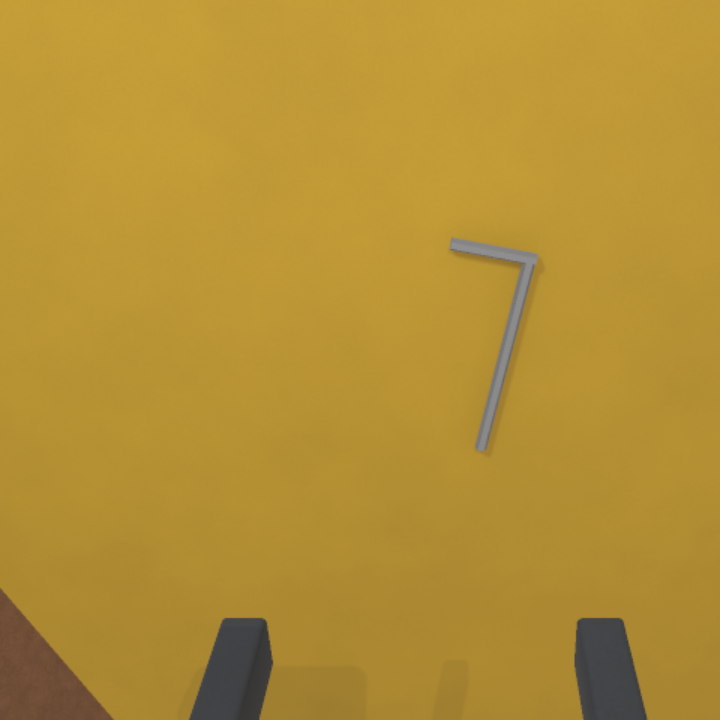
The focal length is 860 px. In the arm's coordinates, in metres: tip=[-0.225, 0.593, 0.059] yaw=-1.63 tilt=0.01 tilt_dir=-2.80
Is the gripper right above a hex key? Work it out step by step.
Hex key: pixel (510, 326)
Spot straight below the gripper: (435, 306)
Gap right in the image ≈ 0.025 m
Gap up in the image ≈ -0.006 m
Image right, in the arm's axes = (cos(yaw), sin(yaw)) = (cos(-1.63), sin(-1.63)) = (-0.059, -0.998)
Image up, in the arm's axes = (-sin(yaw), cos(yaw)) = (0.998, -0.059)
Move = gap right · image right + gap up · image up = 0.025 · (-0.059, -0.998) + (-0.006) · (0.998, -0.059) = (-0.007, -0.025) m
New position = tip + move = (-0.225, 0.593) + (-0.007, -0.025) = (-0.232, 0.568) m
Distance to move = √((-0.007)² + (-0.025)²) = 0.026 m
Lined up (within 0.02 m)? 0.026 ≥ 0.02, so no
